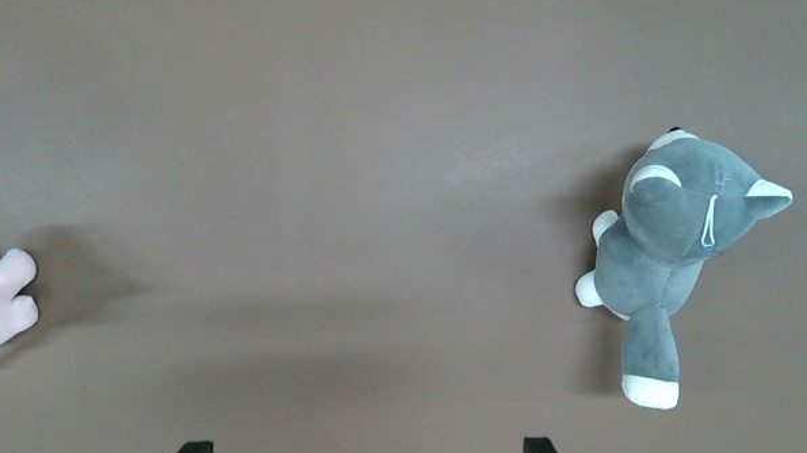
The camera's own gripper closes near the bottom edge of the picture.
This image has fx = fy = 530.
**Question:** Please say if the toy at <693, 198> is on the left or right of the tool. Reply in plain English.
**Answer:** With the gripper as reference, the toy at <693, 198> sits to the right.

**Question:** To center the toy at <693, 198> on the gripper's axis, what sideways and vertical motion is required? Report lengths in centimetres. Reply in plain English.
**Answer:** To center the toy at <693, 198> on the tool axis, the gripper moves 26.5 cm right and 7.8 cm up.

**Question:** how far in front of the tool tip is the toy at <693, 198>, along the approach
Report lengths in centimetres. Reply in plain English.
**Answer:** The fingertips would draw even with the toy at <693, 198> after a forward move of 29.6 cm.

